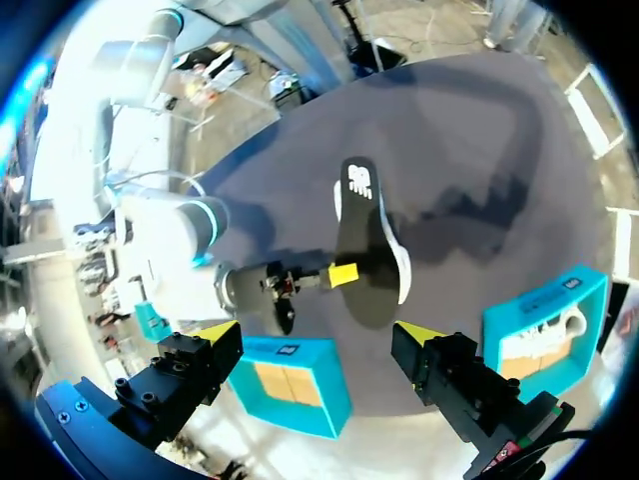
In this picture, how far from the camera is the insole at <361, 240>? Roughly is fine. Looks like 28 cm.
Which is farther out, the surface at <194, 134> or the surface at <238, 260>? Farther: the surface at <194, 134>
The surface at <277, 145> or the surface at <433, 248>: which one is nearer the camera? Looks like the surface at <433, 248>.
Is the surface at <479, 165> more in the foreground than the surface at <273, 129>? Yes
